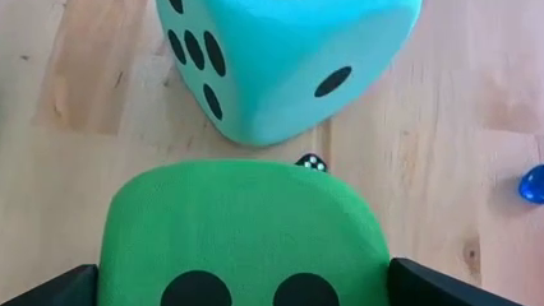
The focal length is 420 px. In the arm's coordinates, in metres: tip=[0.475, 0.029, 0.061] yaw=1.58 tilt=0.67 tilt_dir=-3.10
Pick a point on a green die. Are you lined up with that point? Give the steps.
Green die: at (248, 301)
Where the gripper would land if lowered vertically: (254, 287)
Gap right in the image ≈ -0.002 m
Gap up in the image ≈ -0.004 m
Image right, in the arm's axes = (cos(yaw), sin(yaw)) = (cos(1.58), sin(1.58)) = (-0.009, 1.000)
Image up, in the arm's axes = (-sin(yaw), cos(yaw)) = (-1.000, -0.009)
Move = gap right × image right + gap up × image up = -0.002 × (-0.009, 1.000) + (-0.004) × (-1.000, -0.009) = (0.004, -0.002) m
Goal = tip + move = (0.475, 0.029) + (0.004, -0.002) = (0.479, 0.027) m
Length of the move = √(0.004² + (-0.002)²) = 0.004 m
Lined up (within 0.02 m)? 0.004 < 0.02, so yes
